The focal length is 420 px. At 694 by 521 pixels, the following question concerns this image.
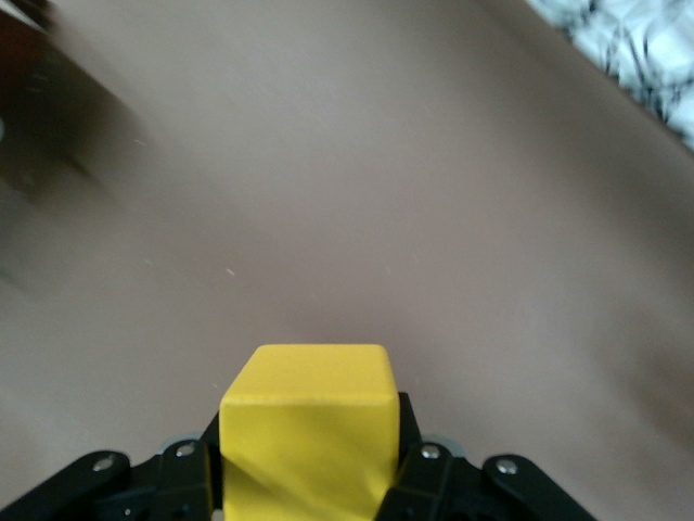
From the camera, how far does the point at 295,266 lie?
515mm

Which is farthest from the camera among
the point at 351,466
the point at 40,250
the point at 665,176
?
the point at 40,250

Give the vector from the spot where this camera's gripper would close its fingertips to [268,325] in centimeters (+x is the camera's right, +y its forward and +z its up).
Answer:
(-9.0, 35.9, -1.8)

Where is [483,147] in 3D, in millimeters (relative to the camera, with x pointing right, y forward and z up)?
(157, 493, 135)

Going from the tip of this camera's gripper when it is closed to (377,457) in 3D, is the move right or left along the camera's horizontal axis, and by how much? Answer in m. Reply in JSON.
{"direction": "right", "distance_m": 0.019}

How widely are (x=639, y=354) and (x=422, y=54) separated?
445mm

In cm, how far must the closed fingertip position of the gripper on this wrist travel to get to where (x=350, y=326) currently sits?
35.6

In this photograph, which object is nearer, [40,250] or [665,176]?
[665,176]

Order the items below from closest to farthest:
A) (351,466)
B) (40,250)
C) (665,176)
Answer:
(351,466) < (665,176) < (40,250)

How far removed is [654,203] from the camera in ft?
1.608

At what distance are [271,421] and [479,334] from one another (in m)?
0.435

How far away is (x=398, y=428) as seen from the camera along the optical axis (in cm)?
12.3

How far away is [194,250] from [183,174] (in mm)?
93

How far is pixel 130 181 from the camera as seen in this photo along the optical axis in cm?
51.3

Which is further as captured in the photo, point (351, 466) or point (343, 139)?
point (343, 139)

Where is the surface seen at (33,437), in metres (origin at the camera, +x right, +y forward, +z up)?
(-0.418, 0.550, -0.232)

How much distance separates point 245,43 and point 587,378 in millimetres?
578

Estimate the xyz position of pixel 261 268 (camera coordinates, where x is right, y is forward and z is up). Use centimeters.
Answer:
(-10.8, 51.7, -0.8)

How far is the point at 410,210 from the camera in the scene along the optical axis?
50.3 centimetres

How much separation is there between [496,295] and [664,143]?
26.1 centimetres

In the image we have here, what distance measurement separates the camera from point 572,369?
1.682ft

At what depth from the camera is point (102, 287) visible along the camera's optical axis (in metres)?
0.527

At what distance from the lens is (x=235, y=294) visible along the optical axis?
0.521 meters

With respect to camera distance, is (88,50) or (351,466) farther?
(88,50)

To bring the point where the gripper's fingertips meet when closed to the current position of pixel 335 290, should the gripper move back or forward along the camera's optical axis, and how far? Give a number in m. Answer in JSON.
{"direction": "forward", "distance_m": 0.352}

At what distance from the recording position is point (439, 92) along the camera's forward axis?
0.489m

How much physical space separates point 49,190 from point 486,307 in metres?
0.560
